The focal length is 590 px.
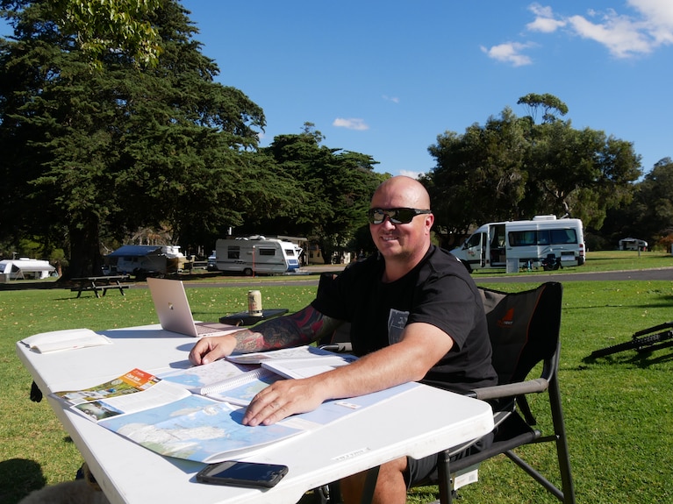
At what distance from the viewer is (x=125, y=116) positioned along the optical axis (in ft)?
93.1

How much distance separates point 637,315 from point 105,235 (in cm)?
3857

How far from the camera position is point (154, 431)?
1.44 metres

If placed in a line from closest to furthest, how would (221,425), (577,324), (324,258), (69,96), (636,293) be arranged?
1. (221,425)
2. (577,324)
3. (636,293)
4. (69,96)
5. (324,258)

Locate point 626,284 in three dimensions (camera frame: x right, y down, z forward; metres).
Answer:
(7.32, 0.82, 14.83)

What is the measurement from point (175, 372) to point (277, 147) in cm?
4910

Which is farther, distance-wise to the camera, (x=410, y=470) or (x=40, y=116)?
(x=40, y=116)

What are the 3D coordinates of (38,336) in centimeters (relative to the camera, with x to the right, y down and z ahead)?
(-141, 40, 276)

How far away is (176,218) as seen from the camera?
3093cm

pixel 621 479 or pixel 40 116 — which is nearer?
pixel 621 479

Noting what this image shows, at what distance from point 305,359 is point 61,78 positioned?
28.9 m

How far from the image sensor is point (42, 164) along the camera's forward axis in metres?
25.2

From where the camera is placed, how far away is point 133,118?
2730cm

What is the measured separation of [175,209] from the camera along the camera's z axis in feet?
97.9

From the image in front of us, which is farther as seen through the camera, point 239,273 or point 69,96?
point 239,273

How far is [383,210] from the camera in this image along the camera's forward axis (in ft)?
8.20

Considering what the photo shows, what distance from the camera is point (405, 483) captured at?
1903 millimetres

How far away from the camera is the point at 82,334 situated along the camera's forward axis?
9.10 feet

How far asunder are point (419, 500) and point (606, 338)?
5032 mm

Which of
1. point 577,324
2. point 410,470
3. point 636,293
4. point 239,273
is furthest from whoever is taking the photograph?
point 239,273

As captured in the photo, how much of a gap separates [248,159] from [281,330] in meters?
29.5

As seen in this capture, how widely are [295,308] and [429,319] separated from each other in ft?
34.2

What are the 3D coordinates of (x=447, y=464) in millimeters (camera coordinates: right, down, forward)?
(333, 637, 1751)
